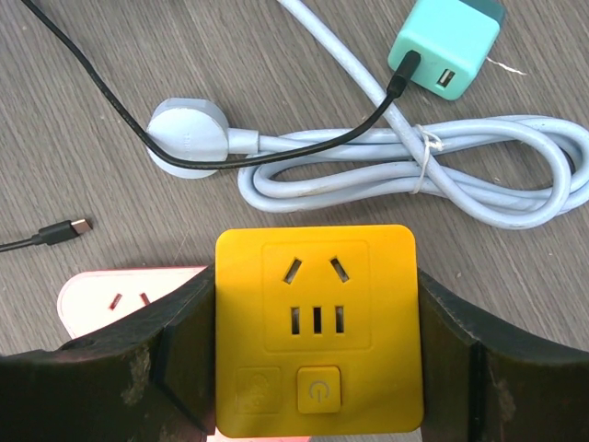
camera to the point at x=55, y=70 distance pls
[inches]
Maybe 8.8 in.
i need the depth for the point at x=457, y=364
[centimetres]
Around 8.5 cm.
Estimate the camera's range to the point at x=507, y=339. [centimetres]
Depth: 7.5 cm.
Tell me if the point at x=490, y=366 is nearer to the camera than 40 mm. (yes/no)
No.
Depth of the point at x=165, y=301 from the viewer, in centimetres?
10.6 cm or so.
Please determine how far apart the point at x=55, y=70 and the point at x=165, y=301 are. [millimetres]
They're about 181 mm apart.
